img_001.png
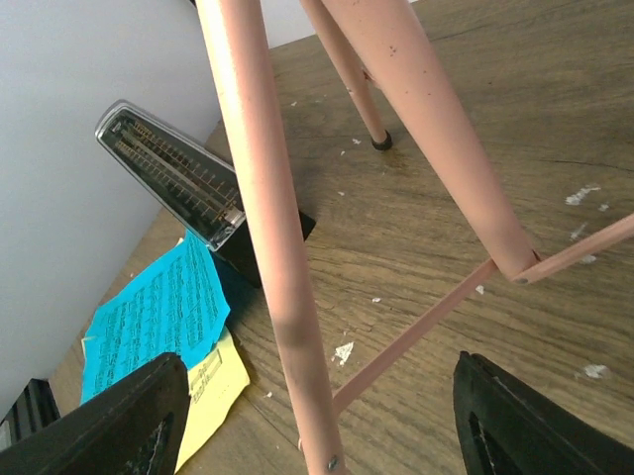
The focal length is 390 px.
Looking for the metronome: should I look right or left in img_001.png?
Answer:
left
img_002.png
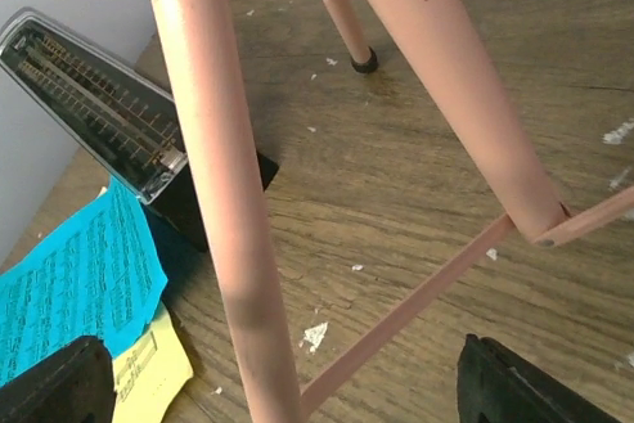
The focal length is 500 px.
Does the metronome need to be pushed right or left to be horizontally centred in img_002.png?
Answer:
right
